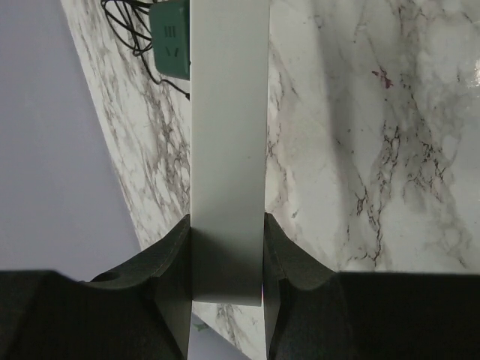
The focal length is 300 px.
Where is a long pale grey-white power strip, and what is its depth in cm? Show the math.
Location: (229, 29)
Opposite edges: (191, 152), (265, 152)
Size in the image = 265 - 191 = 74 px
Real size ≈ 3.0 cm
Distance from the camera = focal length · real size / size in the image = 300 · 3.0 / 74 = 12.2 cm
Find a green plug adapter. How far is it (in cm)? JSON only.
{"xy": [169, 16], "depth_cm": 21.9}
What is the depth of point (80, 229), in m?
0.654
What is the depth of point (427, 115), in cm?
16.2
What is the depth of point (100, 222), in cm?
68.0
